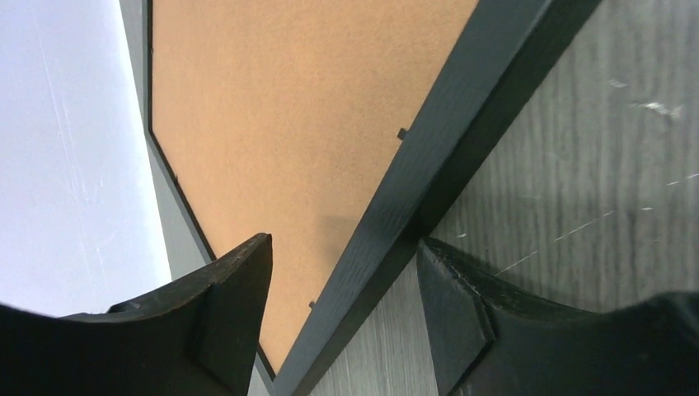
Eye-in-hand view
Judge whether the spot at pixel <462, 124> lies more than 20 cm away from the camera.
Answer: no
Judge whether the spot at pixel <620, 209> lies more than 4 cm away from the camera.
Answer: yes
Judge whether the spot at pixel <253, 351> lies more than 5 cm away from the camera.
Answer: yes
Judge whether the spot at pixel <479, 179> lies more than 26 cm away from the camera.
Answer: no
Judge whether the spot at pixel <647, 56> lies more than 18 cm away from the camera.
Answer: no
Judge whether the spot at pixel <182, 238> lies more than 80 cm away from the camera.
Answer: no
